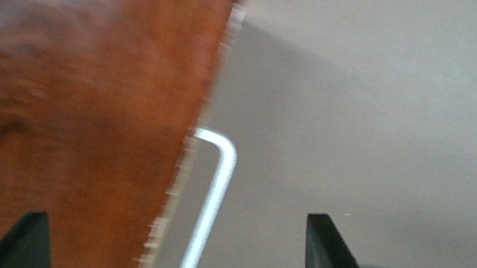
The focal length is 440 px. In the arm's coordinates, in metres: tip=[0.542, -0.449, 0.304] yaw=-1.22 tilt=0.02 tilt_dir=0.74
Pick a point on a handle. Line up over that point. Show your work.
Handle: at (207, 224)
Spot straight below the gripper: (189, 163)
Offset right in the image ≈ 0.007 m
Offset up in the image ≈ -0.128 m
Image right, in the arm's axes = (cos(yaw), sin(yaw)) = (cos(-1.22), sin(-1.22)) = (0.344, -0.939)
Image up, in the arm's axes = (-sin(yaw), cos(yaw)) = (0.939, 0.344)
Move = offset right · image right + offset up · image up = 0.007 · (0.344, -0.939) + (-0.128) · (0.939, 0.344) = (-0.118, -0.051) m
New position = tip + move = (0.542, -0.449) + (-0.118, -0.051) = (0.424, -0.500) m
Length of the move = √((-0.118)² + (-0.051)²) = 0.129 m
Lined up already (within 0.02 m)? 0.129 ≥ 0.02, so no
